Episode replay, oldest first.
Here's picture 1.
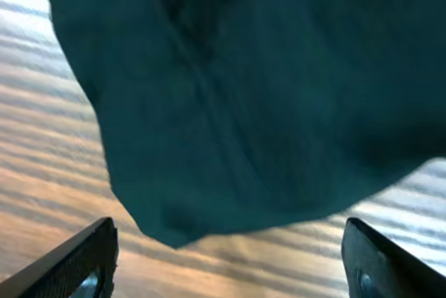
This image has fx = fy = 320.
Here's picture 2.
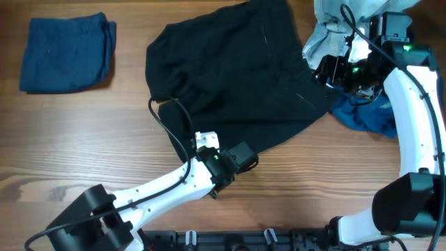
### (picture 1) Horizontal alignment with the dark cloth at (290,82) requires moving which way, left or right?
right

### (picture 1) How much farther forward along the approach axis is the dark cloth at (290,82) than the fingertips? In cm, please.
5.1

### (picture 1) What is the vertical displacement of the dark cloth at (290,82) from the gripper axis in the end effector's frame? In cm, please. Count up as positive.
+3.0

